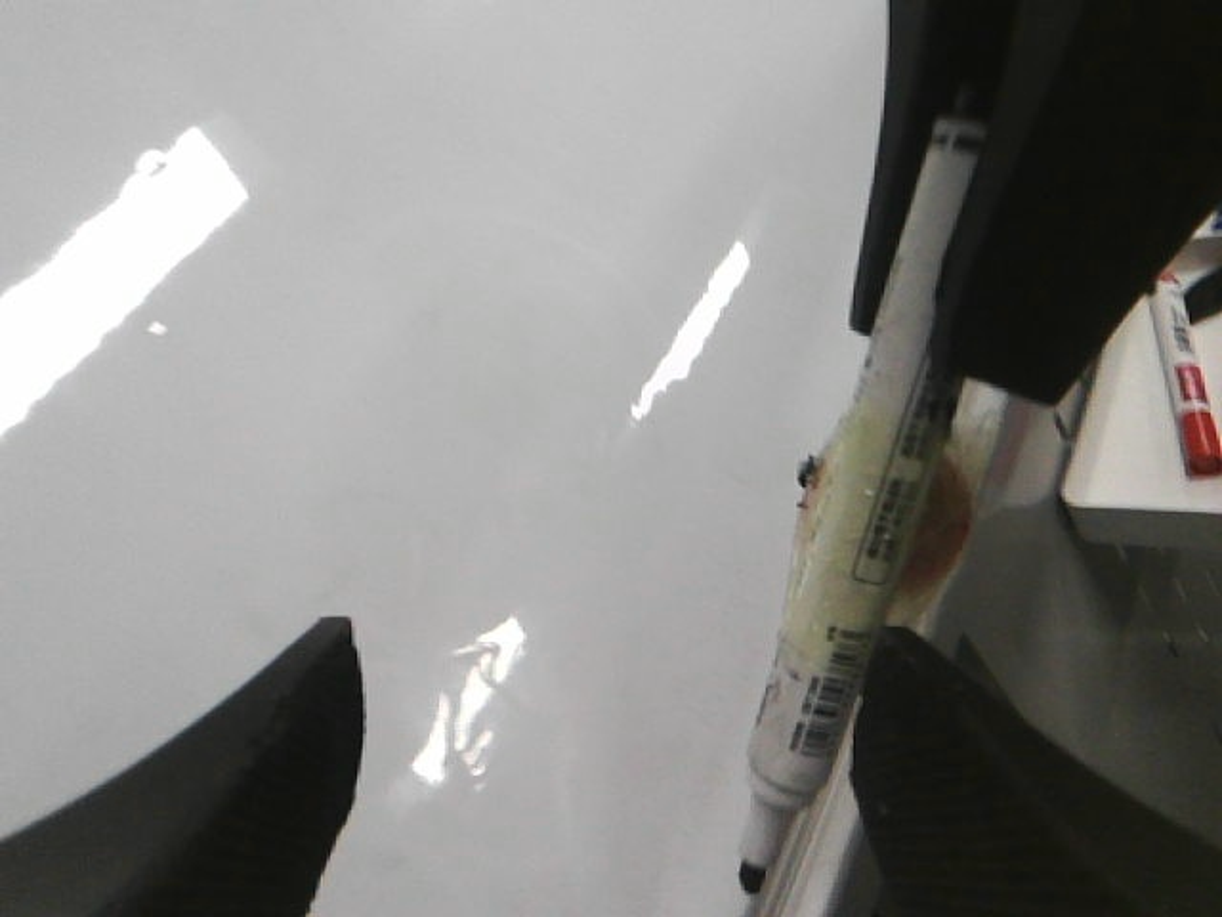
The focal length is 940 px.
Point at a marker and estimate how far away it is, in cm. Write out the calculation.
Position in the image: (860, 511)
Opposite edges: (741, 856), (983, 139)
Size in the image = √((983 - 741)² + (856 - 139)²) = 757 px
Actual size ≈ 12.7 cm
Distance = focal length × actual size / size in the image = 940 × 12.7 / 757 = 15.8 cm
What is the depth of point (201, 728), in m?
0.084
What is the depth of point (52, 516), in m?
0.231
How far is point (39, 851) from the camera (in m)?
0.065
